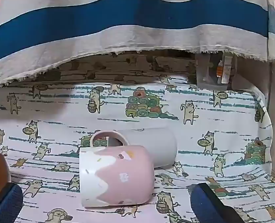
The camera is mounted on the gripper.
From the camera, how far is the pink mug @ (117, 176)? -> Approximately 227 mm
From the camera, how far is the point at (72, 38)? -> Approximately 354 mm
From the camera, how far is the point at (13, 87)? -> Approximately 397 mm
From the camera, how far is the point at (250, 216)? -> Approximately 236 mm
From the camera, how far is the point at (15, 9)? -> Approximately 276 mm
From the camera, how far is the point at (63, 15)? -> Approximately 326 mm
